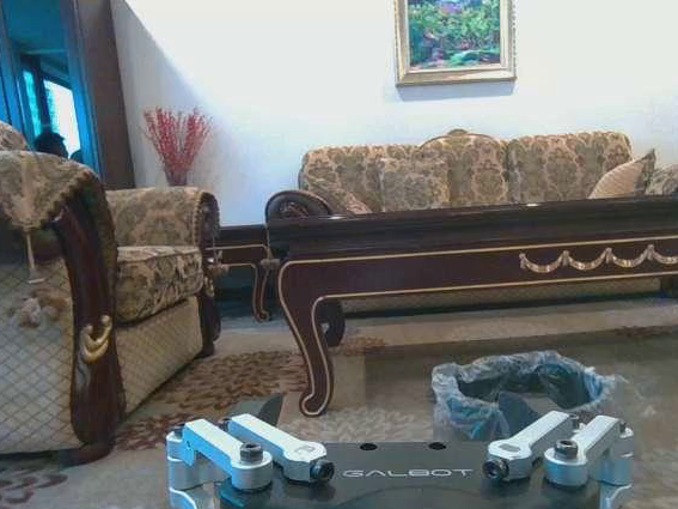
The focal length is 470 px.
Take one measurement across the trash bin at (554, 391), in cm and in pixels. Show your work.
Real size ≈ 25.3 cm
Opposite edges: (436, 403), (626, 385)
Size in pixels = √((626 − 436)² + (403 − 385)²) = 191 px
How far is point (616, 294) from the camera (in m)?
2.425
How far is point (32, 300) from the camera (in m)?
0.851
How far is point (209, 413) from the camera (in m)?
1.306
